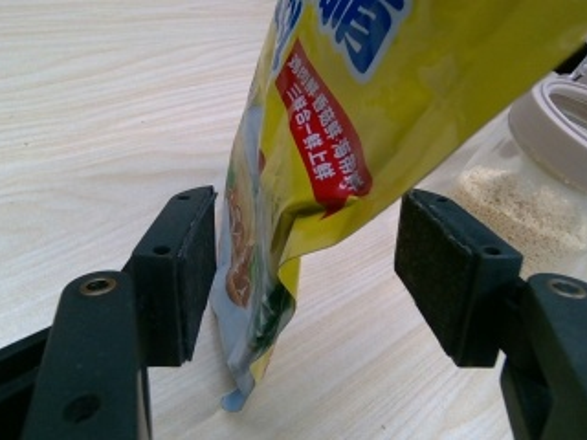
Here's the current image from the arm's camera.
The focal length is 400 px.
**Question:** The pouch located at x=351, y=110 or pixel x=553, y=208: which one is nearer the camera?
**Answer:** pouch located at x=351, y=110

